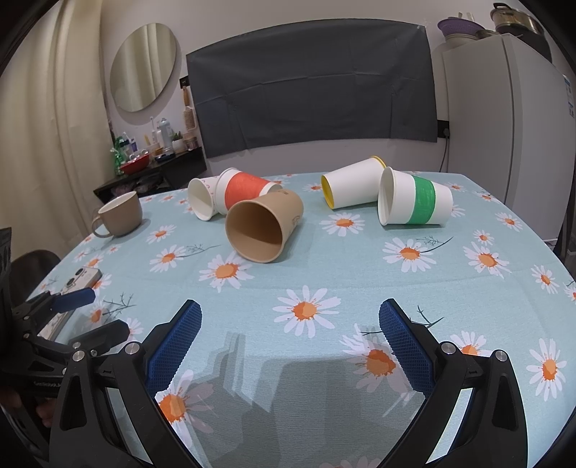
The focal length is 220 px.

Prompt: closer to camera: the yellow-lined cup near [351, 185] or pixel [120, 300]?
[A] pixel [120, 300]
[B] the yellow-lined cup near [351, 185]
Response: [A]

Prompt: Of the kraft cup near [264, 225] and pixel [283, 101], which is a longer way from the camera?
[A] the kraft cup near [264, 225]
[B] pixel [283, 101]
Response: [B]

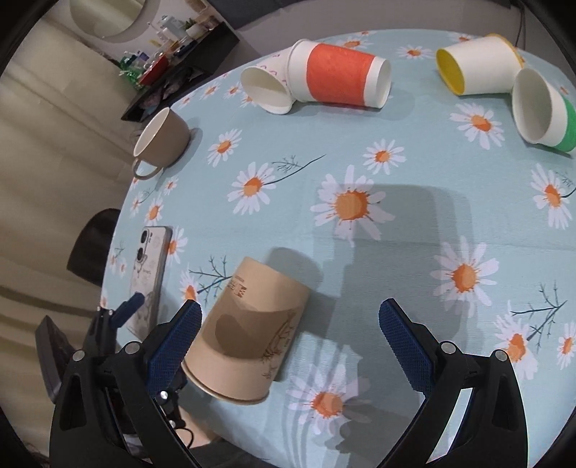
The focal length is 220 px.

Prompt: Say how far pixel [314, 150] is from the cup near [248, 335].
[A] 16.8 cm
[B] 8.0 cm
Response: [A]

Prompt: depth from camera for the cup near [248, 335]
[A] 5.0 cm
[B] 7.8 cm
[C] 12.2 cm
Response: [C]

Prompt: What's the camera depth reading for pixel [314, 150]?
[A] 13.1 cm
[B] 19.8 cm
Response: [B]

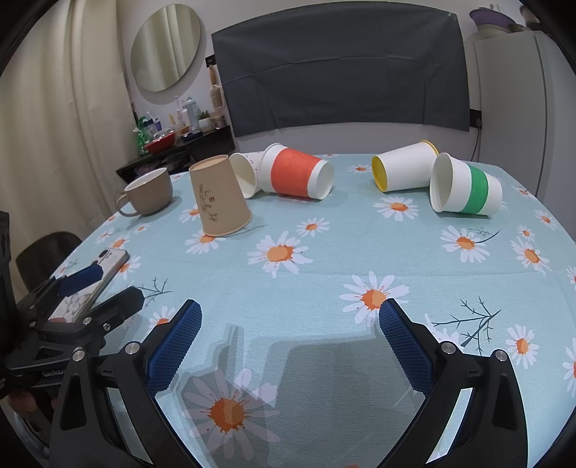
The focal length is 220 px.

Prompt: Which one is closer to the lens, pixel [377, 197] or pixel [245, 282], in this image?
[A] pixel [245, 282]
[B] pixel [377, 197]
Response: [A]

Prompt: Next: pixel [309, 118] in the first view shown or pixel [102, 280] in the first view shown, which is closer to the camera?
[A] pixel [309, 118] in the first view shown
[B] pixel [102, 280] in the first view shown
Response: [B]

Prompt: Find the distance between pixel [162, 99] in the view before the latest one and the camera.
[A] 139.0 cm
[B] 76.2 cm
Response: [B]

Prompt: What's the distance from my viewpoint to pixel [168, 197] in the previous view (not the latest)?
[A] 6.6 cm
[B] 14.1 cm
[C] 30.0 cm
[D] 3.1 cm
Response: [C]

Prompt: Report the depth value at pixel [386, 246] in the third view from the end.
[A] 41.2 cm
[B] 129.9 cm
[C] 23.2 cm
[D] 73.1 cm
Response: [C]

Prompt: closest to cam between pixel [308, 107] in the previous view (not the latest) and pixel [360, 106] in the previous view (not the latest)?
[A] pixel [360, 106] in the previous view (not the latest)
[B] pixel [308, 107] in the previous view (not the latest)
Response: [A]

